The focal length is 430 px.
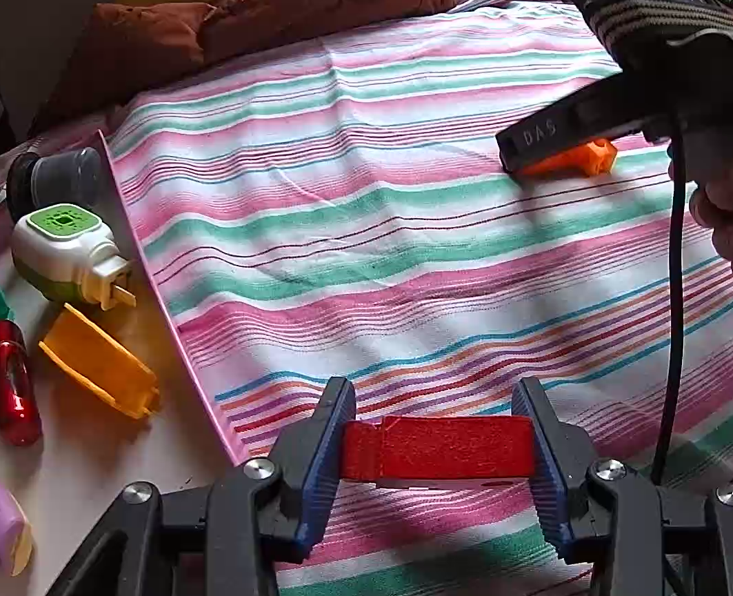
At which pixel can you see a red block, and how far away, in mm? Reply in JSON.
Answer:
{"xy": [438, 448], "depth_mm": 93}

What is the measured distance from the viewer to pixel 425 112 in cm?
28.9

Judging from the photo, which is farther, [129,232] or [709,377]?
[129,232]

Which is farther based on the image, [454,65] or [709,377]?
[454,65]

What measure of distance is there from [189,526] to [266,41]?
440 millimetres

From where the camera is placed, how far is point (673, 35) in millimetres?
92

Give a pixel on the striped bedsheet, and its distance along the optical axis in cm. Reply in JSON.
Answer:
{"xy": [401, 222], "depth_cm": 21.6}

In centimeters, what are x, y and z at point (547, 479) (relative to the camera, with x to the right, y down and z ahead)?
(3.7, 3.9, 7.8)

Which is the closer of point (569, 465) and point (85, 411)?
point (569, 465)

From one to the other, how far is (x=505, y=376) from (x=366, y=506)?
0.239ft

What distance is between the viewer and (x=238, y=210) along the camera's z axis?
0.23m

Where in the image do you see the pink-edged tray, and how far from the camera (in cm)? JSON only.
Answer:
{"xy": [119, 472], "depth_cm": 14.5}

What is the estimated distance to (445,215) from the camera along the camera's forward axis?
0.719 ft

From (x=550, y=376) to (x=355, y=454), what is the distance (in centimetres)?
9.3

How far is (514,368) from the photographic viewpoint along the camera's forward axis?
0.16 metres

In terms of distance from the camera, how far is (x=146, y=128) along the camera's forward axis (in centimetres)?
29.4

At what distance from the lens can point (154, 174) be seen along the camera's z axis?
0.813 feet

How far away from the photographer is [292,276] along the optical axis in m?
0.20

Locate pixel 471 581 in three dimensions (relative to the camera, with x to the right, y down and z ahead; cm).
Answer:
(3.0, 9.4, 11.3)

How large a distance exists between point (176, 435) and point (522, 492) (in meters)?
0.13
